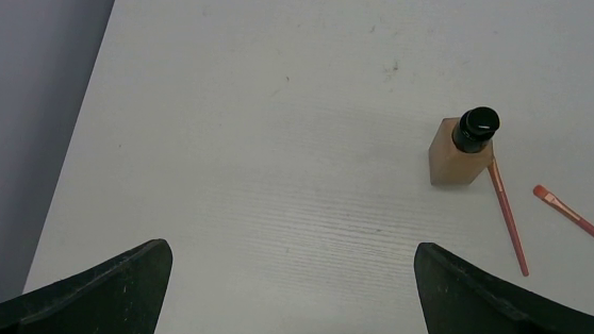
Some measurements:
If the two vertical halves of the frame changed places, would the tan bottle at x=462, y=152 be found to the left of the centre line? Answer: yes
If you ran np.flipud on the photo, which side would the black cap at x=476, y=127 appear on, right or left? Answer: right
